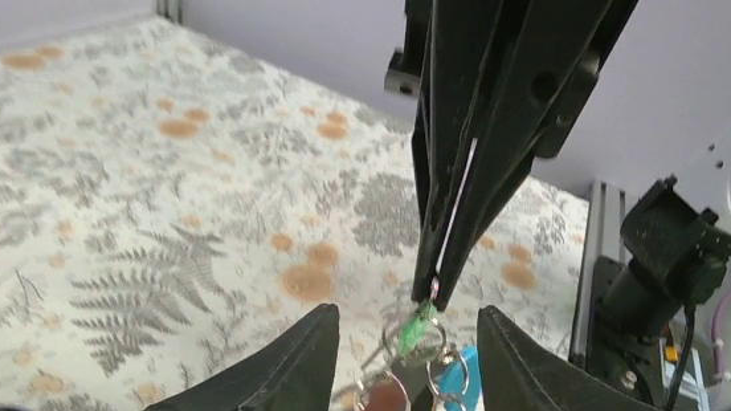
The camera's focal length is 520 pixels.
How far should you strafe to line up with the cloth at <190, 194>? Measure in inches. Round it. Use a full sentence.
The side-to-side move that centers the gripper on the cloth at <190, 194> is 8 in left.
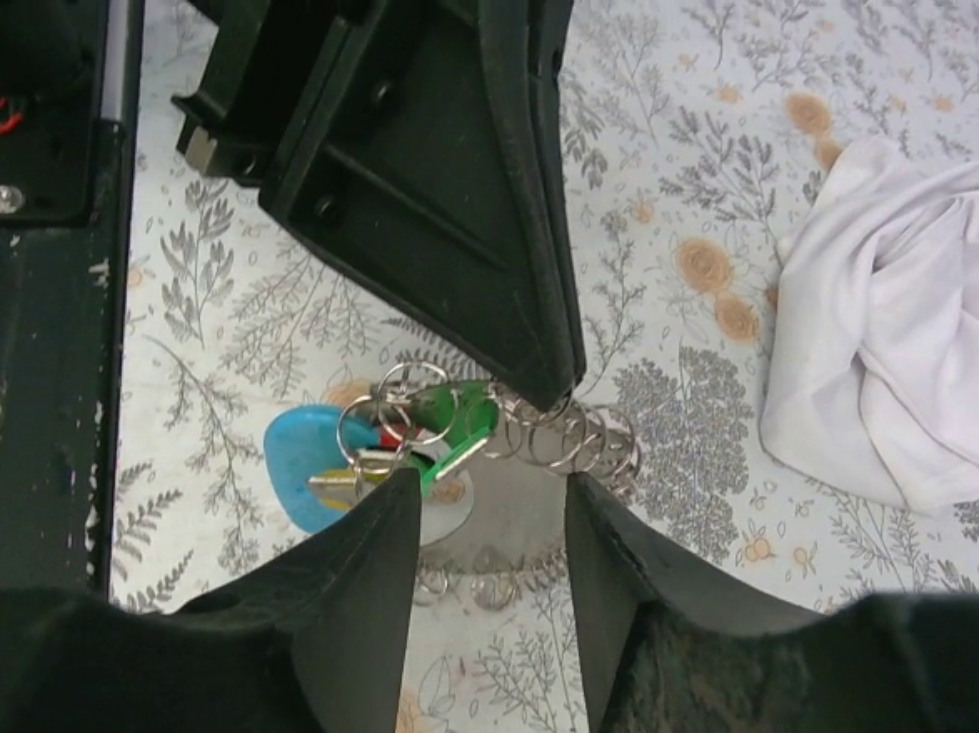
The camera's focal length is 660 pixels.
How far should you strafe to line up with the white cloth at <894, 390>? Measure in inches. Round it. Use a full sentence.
The side-to-side move that centers the gripper on the white cloth at <894, 390> is 9 in right.
